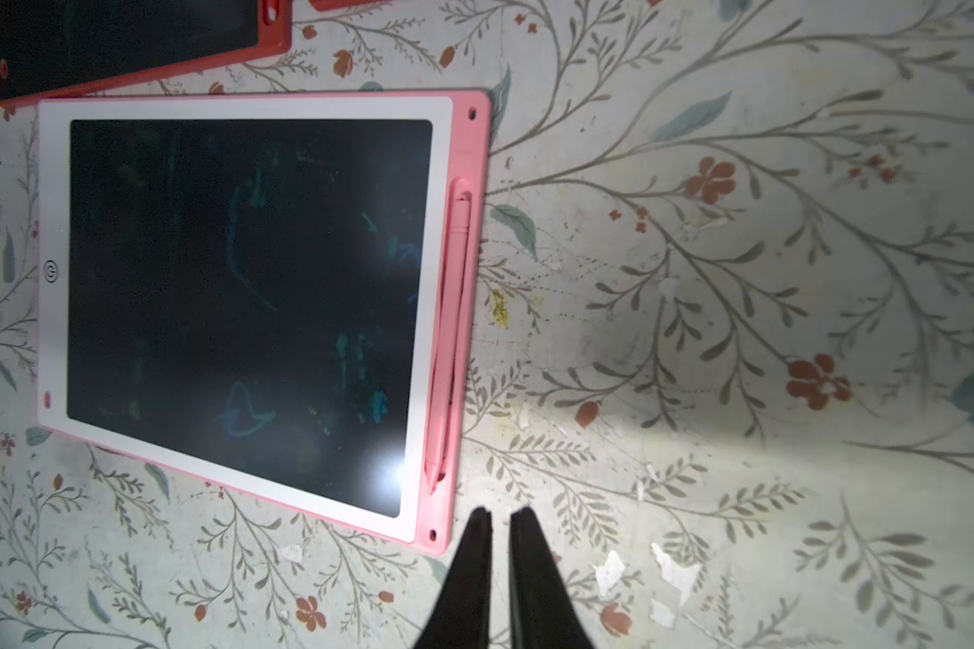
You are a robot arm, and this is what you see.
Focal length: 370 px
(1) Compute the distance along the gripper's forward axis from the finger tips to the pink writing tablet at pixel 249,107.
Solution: 5.5 in.
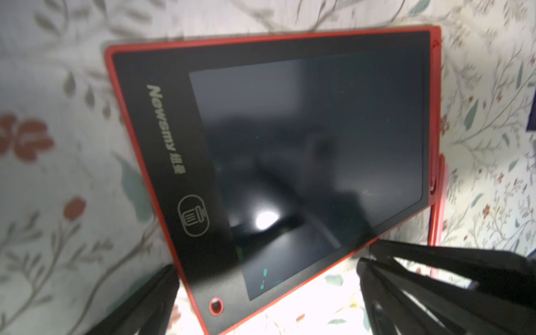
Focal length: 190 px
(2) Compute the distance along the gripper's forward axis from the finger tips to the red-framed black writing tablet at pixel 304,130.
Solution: 1.8 in.
